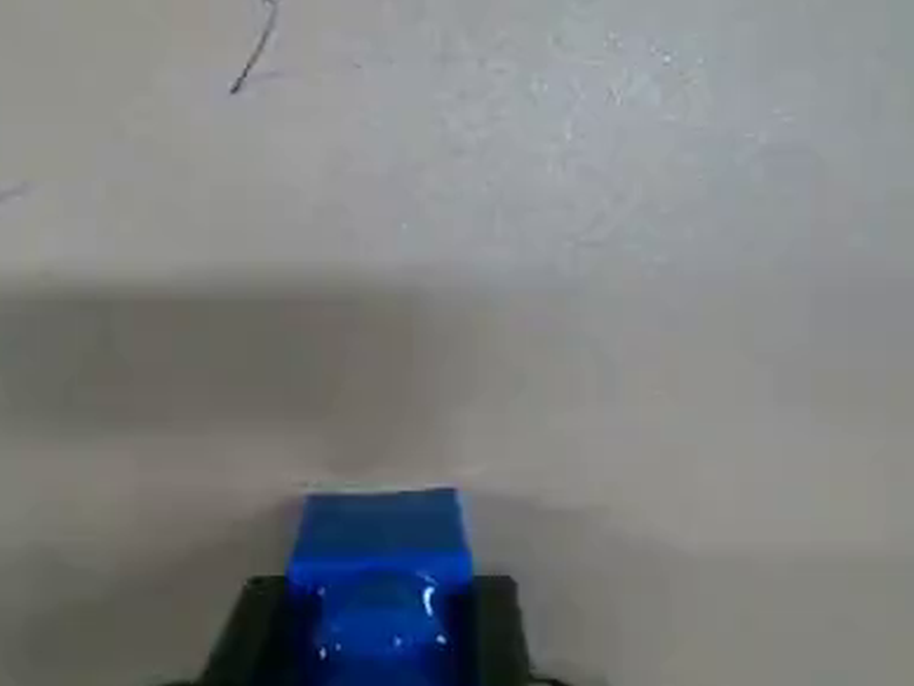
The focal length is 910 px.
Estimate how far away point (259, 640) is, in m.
0.127
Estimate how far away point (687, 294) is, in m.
0.185
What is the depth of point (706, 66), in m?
0.182
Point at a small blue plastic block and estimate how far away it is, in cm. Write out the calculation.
Position in the image: (379, 565)
Edges: (306, 636), (454, 629)
Apparent size = sqrt((454 - 306)^2 + (636 - 629)^2) = 148 px
Real size ≈ 2.3 cm
Distance = focal length * real size / apparent size = 910 * 2.3 / 148 = 14.1 cm
